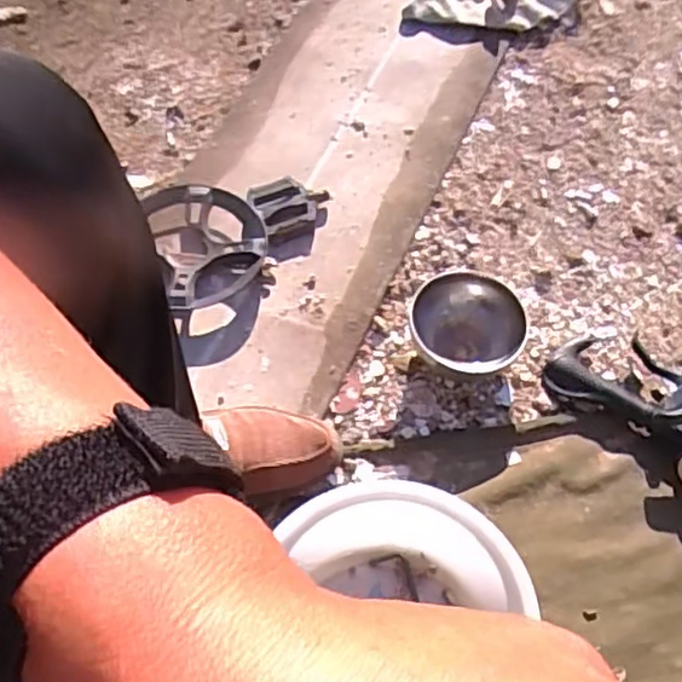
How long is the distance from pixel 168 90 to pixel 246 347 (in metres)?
0.439

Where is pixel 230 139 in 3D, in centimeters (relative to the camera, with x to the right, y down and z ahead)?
(-14.2, -26.1, 101.4)

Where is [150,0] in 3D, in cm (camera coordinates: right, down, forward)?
(-28.0, -50.4, 118.7)

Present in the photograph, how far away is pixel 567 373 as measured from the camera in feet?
2.648

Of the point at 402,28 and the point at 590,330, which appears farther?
the point at 402,28

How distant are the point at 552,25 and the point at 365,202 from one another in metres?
0.403

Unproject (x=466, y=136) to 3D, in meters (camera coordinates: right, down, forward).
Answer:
(0.166, -0.267, 0.992)

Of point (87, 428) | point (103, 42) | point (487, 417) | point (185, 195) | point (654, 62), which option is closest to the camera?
point (87, 428)

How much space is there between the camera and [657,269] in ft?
2.914

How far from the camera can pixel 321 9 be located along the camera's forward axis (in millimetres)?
1131

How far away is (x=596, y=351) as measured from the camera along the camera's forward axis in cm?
84.0

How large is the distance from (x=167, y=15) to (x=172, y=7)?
0.014 meters

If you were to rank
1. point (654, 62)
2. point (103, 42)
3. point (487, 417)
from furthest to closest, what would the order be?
point (103, 42) > point (654, 62) > point (487, 417)

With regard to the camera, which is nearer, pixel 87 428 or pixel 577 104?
pixel 87 428

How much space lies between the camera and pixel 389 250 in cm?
90.9

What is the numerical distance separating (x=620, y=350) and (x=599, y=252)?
0.133m

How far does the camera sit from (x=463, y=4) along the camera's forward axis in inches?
42.54

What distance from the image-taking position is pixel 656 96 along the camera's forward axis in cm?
100.7

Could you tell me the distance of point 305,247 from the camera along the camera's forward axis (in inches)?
36.13

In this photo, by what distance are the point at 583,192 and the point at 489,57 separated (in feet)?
0.814

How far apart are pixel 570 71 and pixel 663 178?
0.206 meters

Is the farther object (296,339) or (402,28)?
(402,28)

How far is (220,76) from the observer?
108.7 cm
